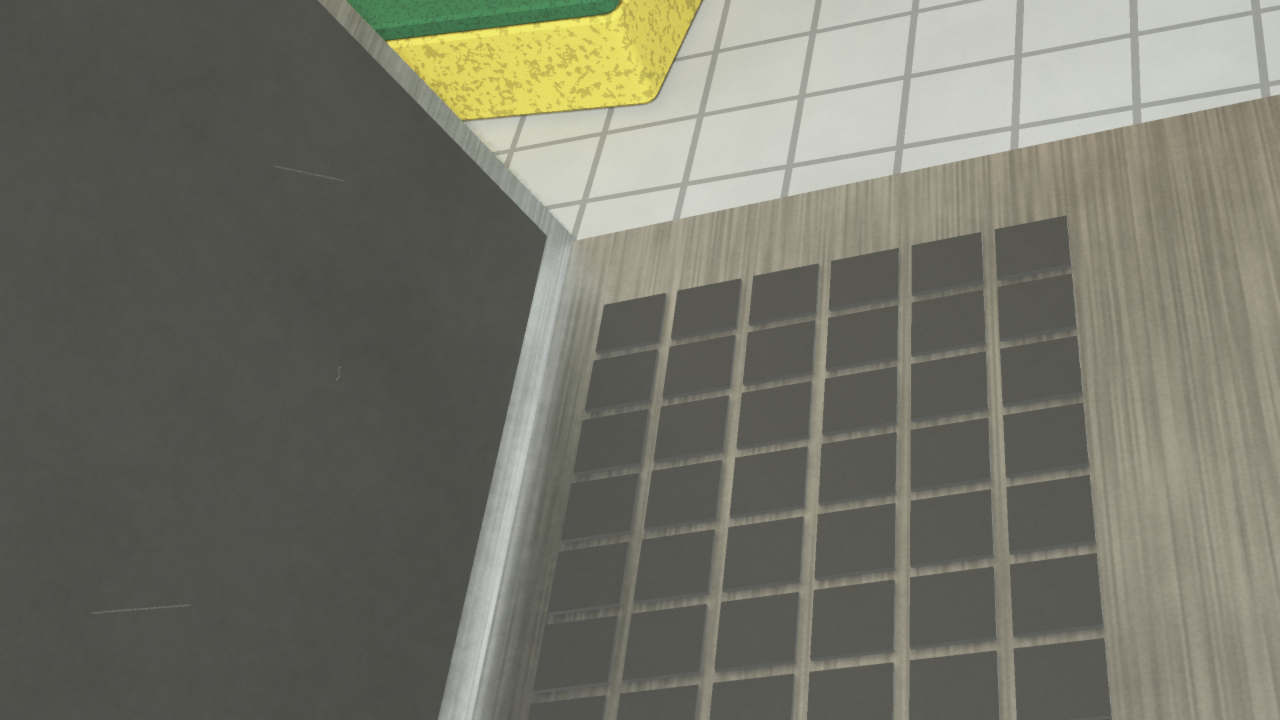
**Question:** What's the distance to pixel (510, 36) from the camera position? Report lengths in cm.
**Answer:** Estimated at 49.3 cm.

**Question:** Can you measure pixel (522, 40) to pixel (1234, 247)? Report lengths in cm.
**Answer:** The distance is about 21.6 cm.

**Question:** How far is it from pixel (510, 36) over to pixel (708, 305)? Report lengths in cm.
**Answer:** Roughly 12.9 cm in a straight line.

